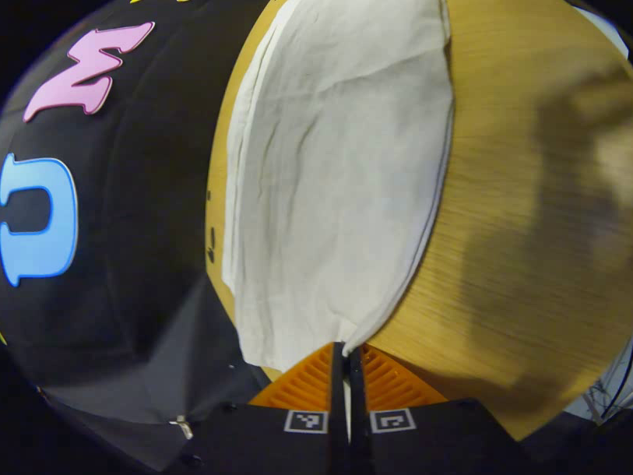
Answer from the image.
Which one's further back, the point at (431, 344) or the point at (507, 117)? Use a full sentence.
=> Of the point at (431, 344) and the point at (507, 117), the one farther from the camera is the point at (431, 344).
Which object lies further away from the lens, the point at (441, 246) or the point at (312, 102)? Use a full sentence.
=> Out of the point at (441, 246) and the point at (312, 102), the one further from the camera is the point at (312, 102).
The point at (439, 239) is how far from the camera? Use a full sentence.
=> The z-distance from the camera to the point at (439, 239) is 0.086m.
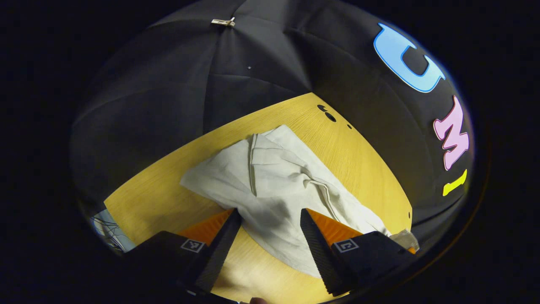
Which one's further back, the point at (373, 188) or the point at (363, 211)? Use a full sentence.
=> Of the point at (373, 188) and the point at (363, 211), the one farther from the camera is the point at (373, 188).
Which object lies further away from the lens, the point at (263, 248) or the point at (298, 145)? Use a full sentence.
=> Out of the point at (263, 248) and the point at (298, 145), the one further from the camera is the point at (298, 145).
The point at (380, 119) is how far from the camera? Use a full sentence.
=> The z-distance from the camera to the point at (380, 119) is 0.400m.
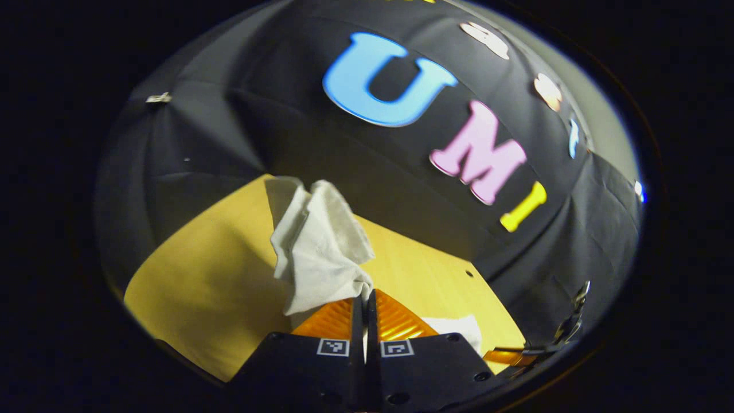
Which one's further back, the point at (375, 327) or the point at (405, 275)? Use a full sentence.
=> Of the point at (375, 327) and the point at (405, 275), the one farther from the camera is the point at (405, 275).
Which object lies further away from the lens, the point at (496, 304) or the point at (427, 89)? Use a full sentence.
=> Out of the point at (496, 304) and the point at (427, 89), the one further from the camera is the point at (496, 304).
The point at (418, 151) is how far from the camera? Use a full sentence.
=> The z-distance from the camera to the point at (418, 151) is 0.510m.
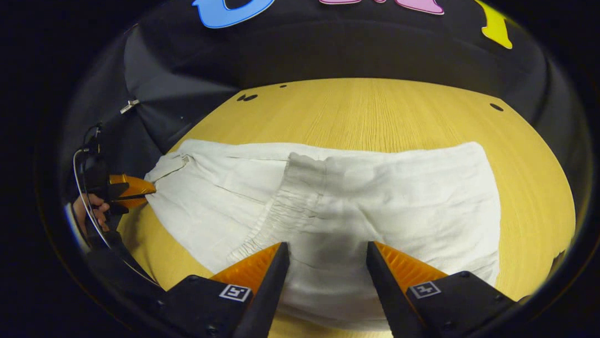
Which one's further back, the point at (230, 129) or the point at (251, 198)? Use a full sentence.
=> Of the point at (230, 129) and the point at (251, 198), the one farther from the camera is the point at (230, 129).
Which object lies further away from the lens, the point at (192, 202) or the point at (311, 43)? Use a full sentence.
=> Out of the point at (192, 202) and the point at (311, 43), the one further from the camera is the point at (311, 43).
The point at (379, 104) is how far from the camera? Use a full sentence.
=> The z-distance from the camera to the point at (379, 104) is 0.365m.
